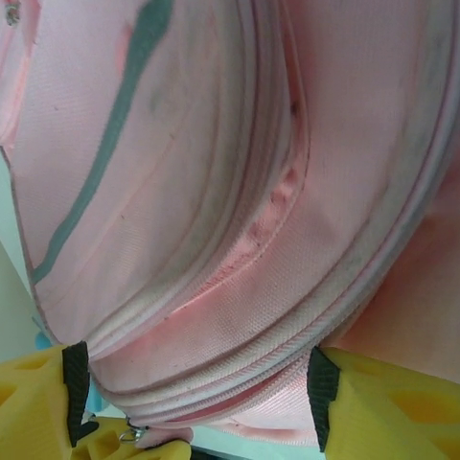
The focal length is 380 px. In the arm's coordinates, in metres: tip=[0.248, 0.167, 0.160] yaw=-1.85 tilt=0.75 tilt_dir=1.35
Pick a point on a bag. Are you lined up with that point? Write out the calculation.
Bag: pixel (315, 122)
Going straight down, the gripper lands at: (231, 337)
Offset right in the image ≈ 0.001 m
Offset up in the image ≈ 0.053 m
Image right, in the arm's axes = (cos(yaw), sin(yaw)) = (cos(-1.85), sin(-1.85)) = (-0.276, -0.961)
Image up, in the arm's axes = (-sin(yaw), cos(yaw)) = (0.961, -0.276)
Move = offset right × image right + offset up × image up = 0.001 × (-0.276, -0.961) + 0.053 × (0.961, -0.276) = (0.051, -0.016) m
Target = tip + move = (0.248, 0.167) + (0.051, -0.016) = (0.299, 0.151) m
Length of the move = √(0.051² + (-0.016)²) = 0.053 m
Lined up (within 0.02 m)? 0.053 ≥ 0.02, so no
